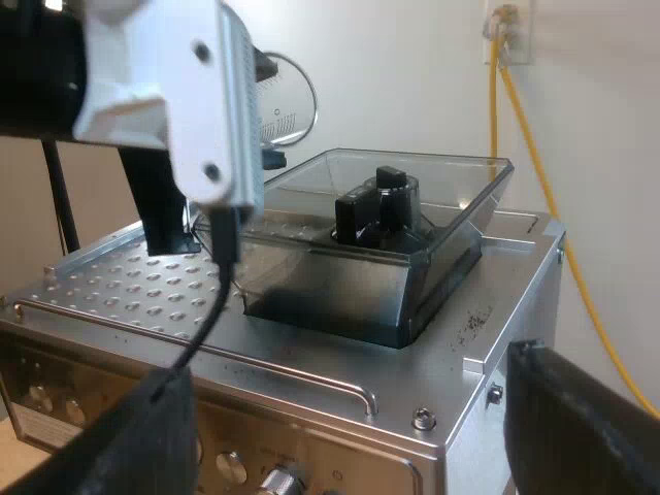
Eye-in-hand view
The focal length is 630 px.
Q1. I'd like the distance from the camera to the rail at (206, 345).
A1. ~32.2 centimetres

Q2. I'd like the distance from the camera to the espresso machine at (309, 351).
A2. ~31.9 centimetres

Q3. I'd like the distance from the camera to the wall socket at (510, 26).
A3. ~102.7 centimetres

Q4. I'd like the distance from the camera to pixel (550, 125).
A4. ~104.6 centimetres

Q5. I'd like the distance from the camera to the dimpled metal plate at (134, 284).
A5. ~40.9 centimetres

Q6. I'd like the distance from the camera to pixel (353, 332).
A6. ~32.6 centimetres

